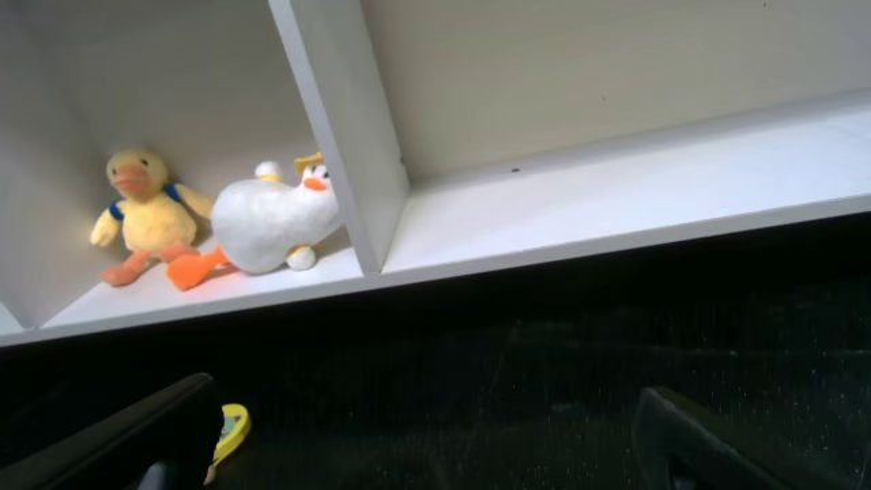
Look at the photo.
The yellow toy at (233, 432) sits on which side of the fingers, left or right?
Left
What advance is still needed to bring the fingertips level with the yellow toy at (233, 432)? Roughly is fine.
14 centimetres
